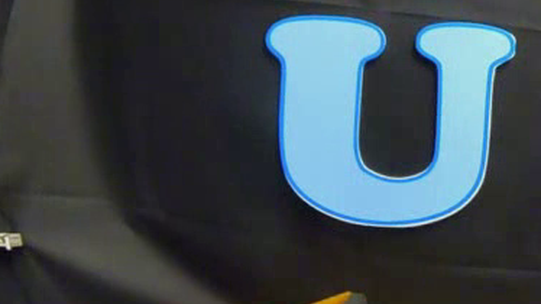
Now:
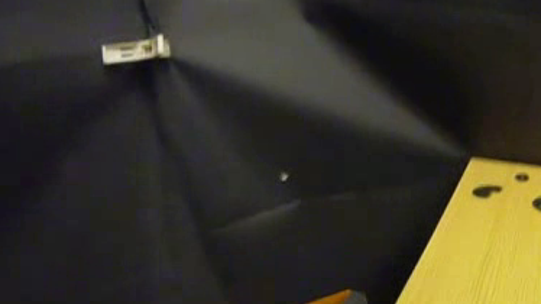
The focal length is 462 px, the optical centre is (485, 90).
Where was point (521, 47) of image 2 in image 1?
[292, 266]
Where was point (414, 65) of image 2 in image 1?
[211, 274]
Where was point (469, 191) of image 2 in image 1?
out of view
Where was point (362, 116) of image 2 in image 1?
out of view
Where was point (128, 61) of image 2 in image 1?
out of view
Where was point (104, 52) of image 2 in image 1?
out of view
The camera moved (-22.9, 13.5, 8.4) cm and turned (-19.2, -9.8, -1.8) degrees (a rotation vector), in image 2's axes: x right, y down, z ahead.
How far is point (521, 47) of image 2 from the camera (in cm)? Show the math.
Same point in image 1: (292, 266)
Lens distortion: too large to triangulate
Depth ≈ 62.4 cm
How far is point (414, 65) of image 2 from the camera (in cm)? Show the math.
Same point in image 1: (211, 274)
Lens distortion: too large to triangulate
Depth ≈ 64.6 cm
